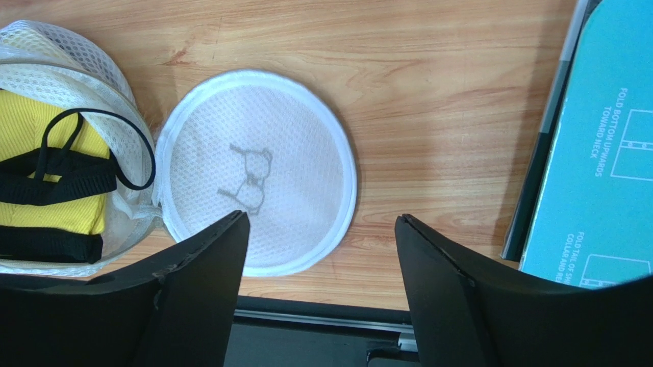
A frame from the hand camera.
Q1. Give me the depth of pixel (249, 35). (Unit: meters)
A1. The depth is 0.245 meters.

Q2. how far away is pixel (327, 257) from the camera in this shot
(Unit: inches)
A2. Estimated at 10.4 inches.

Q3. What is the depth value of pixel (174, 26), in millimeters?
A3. Depth: 257 millimeters.

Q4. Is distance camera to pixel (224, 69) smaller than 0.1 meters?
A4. no

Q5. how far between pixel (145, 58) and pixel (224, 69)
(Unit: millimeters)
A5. It comes to 72 millimeters.

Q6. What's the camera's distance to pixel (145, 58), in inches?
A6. 10.5 inches, roughly.

